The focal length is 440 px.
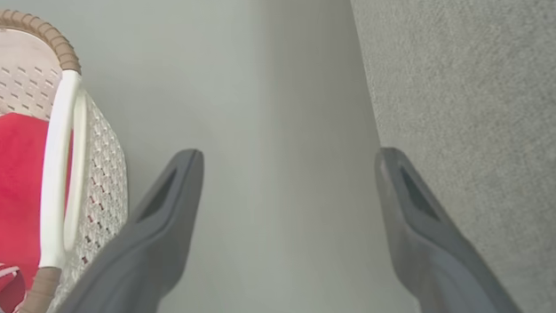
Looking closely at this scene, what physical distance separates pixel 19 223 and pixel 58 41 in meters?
0.12

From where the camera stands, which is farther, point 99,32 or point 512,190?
point 99,32

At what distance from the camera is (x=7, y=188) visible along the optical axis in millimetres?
284

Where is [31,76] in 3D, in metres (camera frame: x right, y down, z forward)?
(-0.179, -0.058, 0.328)

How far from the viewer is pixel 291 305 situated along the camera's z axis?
0.35 metres

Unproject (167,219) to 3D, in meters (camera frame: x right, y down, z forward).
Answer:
(-0.022, 0.013, 0.089)

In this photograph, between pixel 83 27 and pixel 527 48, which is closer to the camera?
pixel 527 48

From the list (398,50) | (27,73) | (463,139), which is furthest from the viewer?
(27,73)

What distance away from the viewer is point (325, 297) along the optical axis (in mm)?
350

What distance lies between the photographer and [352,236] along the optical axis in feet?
1.20

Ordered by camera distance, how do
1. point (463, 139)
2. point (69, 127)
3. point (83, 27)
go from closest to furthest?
1. point (463, 139)
2. point (69, 127)
3. point (83, 27)

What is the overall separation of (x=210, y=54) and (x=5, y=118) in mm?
202

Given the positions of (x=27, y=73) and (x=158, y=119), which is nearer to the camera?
(x=27, y=73)

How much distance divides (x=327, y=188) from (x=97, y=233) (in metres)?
0.19

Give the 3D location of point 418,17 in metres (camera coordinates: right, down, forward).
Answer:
(0.058, -0.057, 0.174)

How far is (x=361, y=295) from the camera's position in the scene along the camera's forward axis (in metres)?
0.35

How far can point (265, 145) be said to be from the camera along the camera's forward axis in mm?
403

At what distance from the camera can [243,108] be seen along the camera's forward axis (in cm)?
41.9

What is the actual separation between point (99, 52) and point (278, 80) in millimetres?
190

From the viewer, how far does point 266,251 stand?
369 mm

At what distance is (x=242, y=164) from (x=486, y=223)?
282 mm

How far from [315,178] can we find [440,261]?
0.31 meters

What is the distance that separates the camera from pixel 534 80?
107 mm
